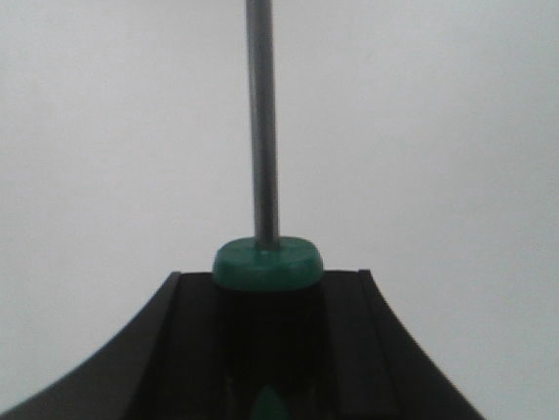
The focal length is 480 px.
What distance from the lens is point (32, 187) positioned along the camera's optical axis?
23.1cm

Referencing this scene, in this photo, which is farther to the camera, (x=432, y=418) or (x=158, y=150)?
(x=158, y=150)

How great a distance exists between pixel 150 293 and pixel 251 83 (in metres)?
0.171

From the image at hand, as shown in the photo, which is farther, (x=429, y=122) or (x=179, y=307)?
(x=429, y=122)

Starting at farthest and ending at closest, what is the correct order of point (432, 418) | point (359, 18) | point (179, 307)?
point (359, 18) → point (179, 307) → point (432, 418)

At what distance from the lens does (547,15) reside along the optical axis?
28.4 cm

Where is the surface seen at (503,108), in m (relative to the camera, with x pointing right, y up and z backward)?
(0.128, 0.058, -0.277)

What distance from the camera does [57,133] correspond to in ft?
0.765

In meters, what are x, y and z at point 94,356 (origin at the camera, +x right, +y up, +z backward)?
(-0.029, -0.023, -0.077)

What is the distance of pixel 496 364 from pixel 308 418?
0.214m

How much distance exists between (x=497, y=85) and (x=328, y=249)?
0.446 ft

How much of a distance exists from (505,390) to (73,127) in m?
0.263

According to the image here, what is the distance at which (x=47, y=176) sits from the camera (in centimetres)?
23.2

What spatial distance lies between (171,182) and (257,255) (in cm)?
14.9

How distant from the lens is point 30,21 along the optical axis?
0.232 meters

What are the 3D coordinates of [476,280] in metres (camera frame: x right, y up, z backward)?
(0.107, -0.038, -0.269)

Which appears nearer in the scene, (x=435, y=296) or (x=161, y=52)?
(x=161, y=52)

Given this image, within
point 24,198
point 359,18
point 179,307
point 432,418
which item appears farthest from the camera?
point 359,18

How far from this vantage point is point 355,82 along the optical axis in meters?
0.262

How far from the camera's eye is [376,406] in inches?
2.62

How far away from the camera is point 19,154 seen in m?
0.230

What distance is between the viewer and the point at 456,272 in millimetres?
267

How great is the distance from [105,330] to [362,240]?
0.136 m
